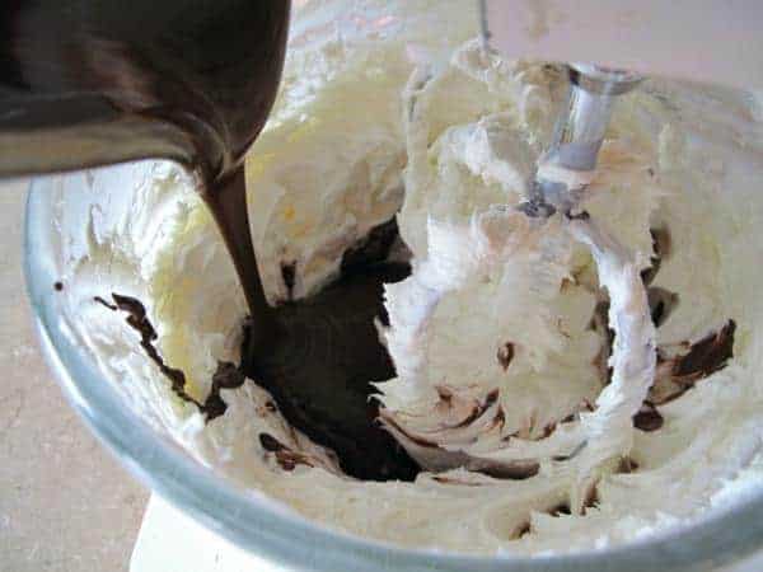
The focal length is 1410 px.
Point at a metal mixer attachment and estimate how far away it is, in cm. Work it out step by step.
Pixel: (576, 139)
Edge pixels: (538, 216), (608, 69)
Apparent span = √((608 - 538)² + (216 - 69)²) = 163 px
Actual span ≈ 5.0 cm
Distance from the camera = focal length · actual span / apparent span = 1410 · 5.0 / 163 = 43.3 cm
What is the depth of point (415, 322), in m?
0.472
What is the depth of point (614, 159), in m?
0.467
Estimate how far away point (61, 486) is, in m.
0.577
